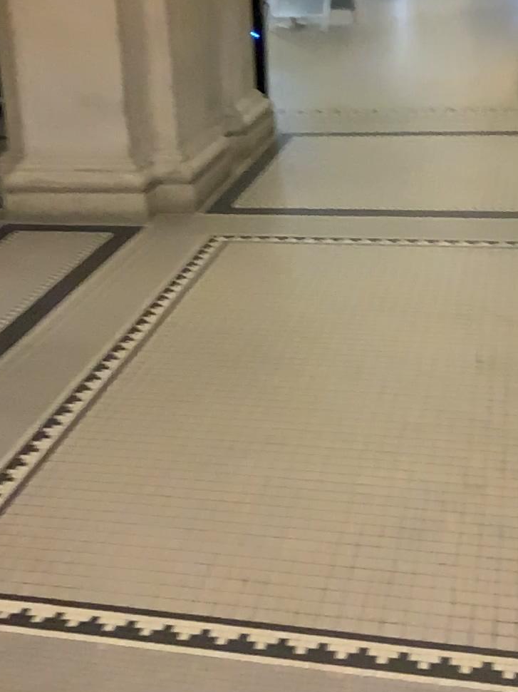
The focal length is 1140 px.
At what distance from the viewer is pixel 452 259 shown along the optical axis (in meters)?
4.40

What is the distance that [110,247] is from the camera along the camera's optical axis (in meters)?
4.71

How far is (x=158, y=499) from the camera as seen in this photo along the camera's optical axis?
285 cm

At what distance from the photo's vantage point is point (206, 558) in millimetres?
2608

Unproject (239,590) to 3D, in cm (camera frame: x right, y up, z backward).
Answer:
(-4, -51, -249)

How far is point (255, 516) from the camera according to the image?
9.07ft

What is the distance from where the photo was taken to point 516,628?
2336 mm

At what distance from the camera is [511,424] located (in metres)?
3.13

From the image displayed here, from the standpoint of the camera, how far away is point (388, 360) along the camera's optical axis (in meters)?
3.55

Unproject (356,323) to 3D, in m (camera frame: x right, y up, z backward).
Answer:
(0.33, 0.08, -3.84)

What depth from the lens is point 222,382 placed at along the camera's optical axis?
345cm
